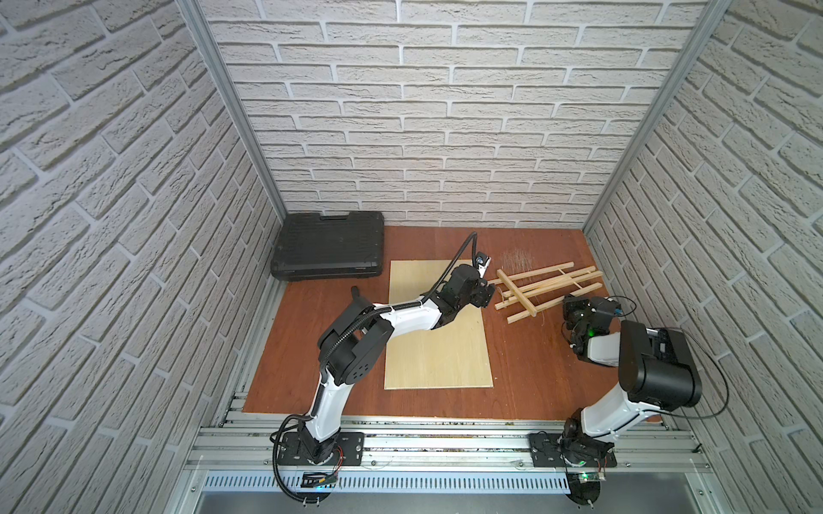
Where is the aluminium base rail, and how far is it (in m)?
(443, 439), 0.786 m
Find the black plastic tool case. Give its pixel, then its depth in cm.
(311, 247), 107.3 cm
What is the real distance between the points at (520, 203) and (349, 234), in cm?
65.6
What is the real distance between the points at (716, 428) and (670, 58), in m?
0.92
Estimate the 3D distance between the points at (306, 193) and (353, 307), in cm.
74.2
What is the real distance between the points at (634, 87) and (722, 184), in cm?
35.8
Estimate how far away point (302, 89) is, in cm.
86.3
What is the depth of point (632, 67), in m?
0.82
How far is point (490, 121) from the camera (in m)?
0.94
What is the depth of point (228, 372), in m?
0.89
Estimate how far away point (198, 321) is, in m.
0.76
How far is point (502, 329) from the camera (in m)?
0.97
